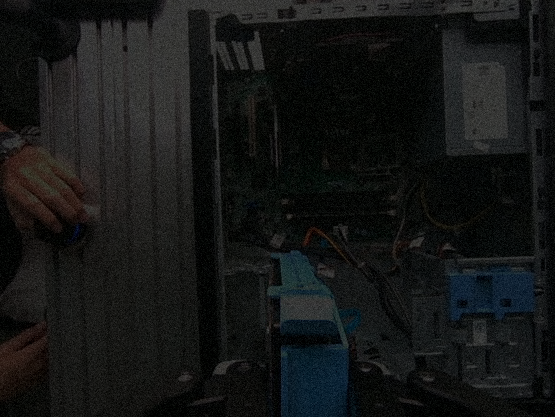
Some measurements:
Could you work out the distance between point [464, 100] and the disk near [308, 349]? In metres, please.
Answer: 0.338 metres.
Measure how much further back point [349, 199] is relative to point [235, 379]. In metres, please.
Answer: 0.380 metres.
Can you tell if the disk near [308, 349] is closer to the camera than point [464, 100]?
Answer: Yep.
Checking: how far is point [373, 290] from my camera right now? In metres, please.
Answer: 0.513 metres.
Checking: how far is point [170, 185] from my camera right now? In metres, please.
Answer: 0.522 metres.
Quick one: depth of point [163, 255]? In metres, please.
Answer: 0.524 metres.
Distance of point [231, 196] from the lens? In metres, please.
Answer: 0.492 metres.
